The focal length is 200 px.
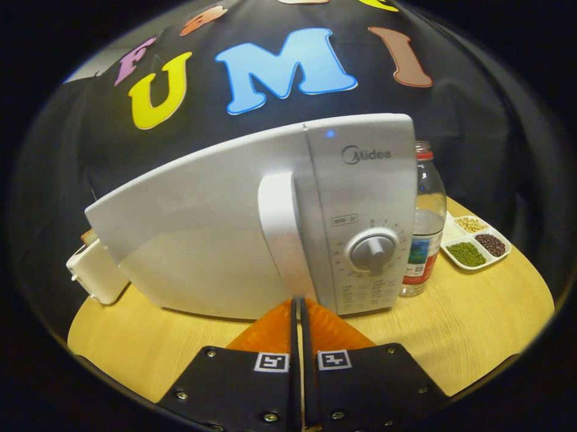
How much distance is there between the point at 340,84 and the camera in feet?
1.212

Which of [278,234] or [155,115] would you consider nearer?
[278,234]

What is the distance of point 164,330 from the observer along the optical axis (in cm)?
21.8

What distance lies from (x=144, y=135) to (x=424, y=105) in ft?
2.827

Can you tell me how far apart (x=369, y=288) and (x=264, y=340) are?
0.126 meters

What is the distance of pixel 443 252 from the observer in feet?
0.827

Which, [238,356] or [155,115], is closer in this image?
[238,356]

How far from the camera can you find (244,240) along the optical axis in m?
0.143

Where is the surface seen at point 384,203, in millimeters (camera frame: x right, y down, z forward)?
(63, -10, 119)

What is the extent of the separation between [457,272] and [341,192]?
26.7cm

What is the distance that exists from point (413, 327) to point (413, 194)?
184 mm

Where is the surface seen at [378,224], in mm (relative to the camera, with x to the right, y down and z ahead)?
(63, 6, 128)

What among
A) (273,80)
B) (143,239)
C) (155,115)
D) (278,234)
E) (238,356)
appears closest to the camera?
(238,356)

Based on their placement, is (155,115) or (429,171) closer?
(429,171)

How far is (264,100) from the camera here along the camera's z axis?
41.9 centimetres

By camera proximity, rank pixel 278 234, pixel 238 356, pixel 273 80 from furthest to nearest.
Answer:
1. pixel 273 80
2. pixel 278 234
3. pixel 238 356

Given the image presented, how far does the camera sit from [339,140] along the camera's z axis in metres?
0.101

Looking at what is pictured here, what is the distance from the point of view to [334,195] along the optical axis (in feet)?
0.392

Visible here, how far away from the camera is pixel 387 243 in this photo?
131 millimetres

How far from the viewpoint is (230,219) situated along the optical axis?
0.440 feet

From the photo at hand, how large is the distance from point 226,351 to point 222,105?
22.76 inches

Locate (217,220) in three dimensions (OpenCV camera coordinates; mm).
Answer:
(-51, 3, 136)

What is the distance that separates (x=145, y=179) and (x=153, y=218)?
0.040m
